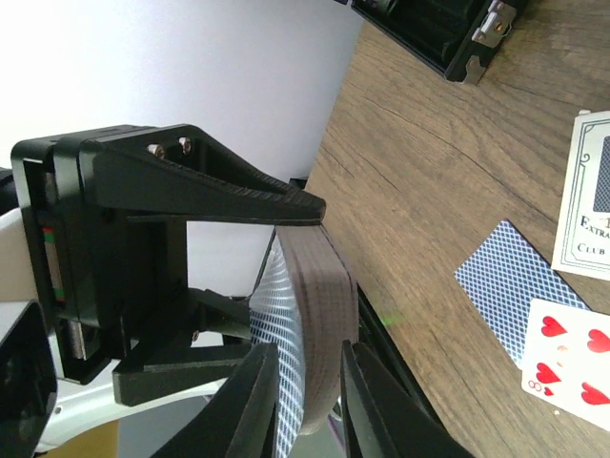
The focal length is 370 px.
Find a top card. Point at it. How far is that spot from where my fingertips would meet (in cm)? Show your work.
Where the fingertips would meet: pixel (309, 363), depth ≈ 9.5 cm
Top card: pixel (581, 252), depth ≈ 20.2 cm
Forward = object depth - fingertip depth = 20.2 - 9.5 = 10.7 cm
Right of the fingertips ≈ 15.2 cm
Down from the fingertips ≈ -2.2 cm
Straight-line distance = sqrt(forward^2 + right^2 + down^2) = sqrt(10.7^2 + 15.2^2 + (-2.2)^2) = 18.7 cm
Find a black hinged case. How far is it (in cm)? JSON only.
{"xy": [456, 35], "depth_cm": 28.7}
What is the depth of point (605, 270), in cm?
19.2
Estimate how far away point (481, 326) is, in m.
0.28
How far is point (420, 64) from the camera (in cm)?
35.7
